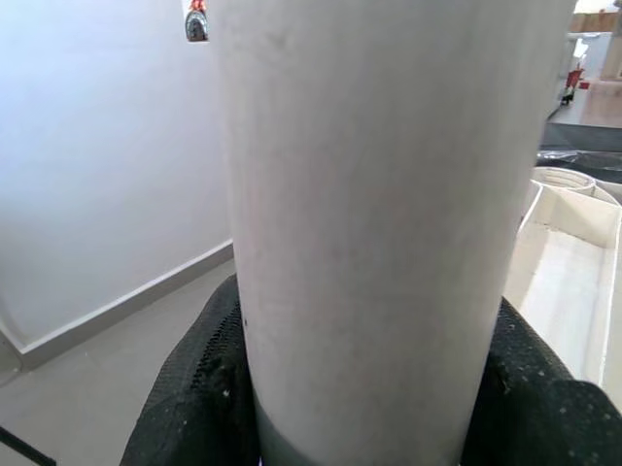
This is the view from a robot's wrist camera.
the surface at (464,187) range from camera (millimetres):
50
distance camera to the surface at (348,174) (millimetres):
48
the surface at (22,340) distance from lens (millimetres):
1067
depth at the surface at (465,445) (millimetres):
65
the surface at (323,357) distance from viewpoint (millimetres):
53
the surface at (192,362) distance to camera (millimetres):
61
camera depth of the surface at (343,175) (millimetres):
48
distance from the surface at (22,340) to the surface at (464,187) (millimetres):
1334
